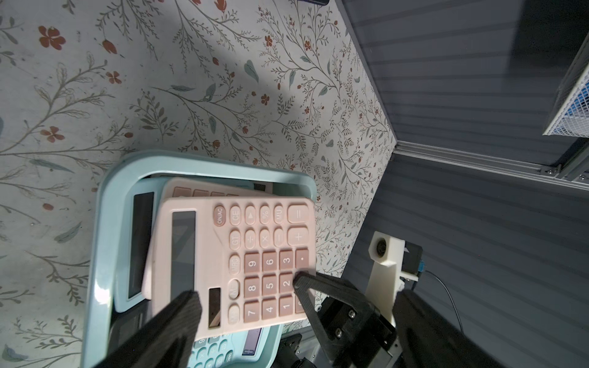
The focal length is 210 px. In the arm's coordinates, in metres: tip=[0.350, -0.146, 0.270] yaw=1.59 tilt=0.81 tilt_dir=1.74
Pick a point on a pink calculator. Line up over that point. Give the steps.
Pink calculator: at (234, 247)
Going straight down, the gripper lands at: (193, 213)
Offset right in the picture ≈ 0.021 m
Offset up in the picture ≈ -0.032 m
Picture right, in the arm's axes = (cos(yaw), sin(yaw)) = (cos(1.59), sin(1.59)) = (-0.019, 1.000)
Picture up, in the arm's axes = (-sin(yaw), cos(yaw)) = (-1.000, -0.019)
Move = offset right · picture right + offset up · picture up = 0.021 · (-0.019, 1.000) + (-0.032) · (-1.000, -0.019) = (0.032, 0.022) m
New position = tip + move = (0.350, -0.146) + (0.032, 0.022) = (0.382, -0.124) m
Length of the move = √(0.032² + 0.022²) = 0.039 m
Lined up to begin with (within 0.02 m)? 0.039 ≥ 0.02, so no
